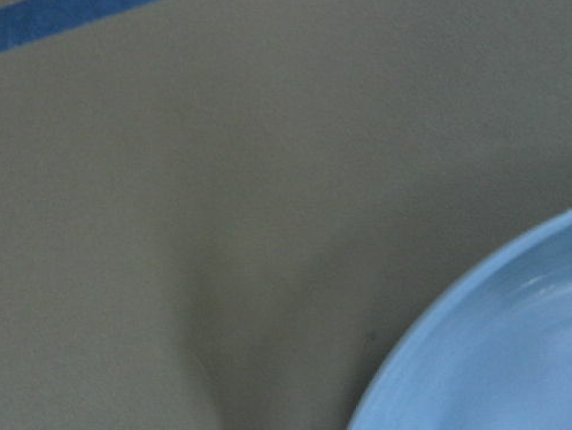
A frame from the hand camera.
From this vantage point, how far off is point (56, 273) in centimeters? 14
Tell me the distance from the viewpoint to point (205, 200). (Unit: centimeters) 14
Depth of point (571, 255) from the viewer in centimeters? 15
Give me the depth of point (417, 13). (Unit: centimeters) 15
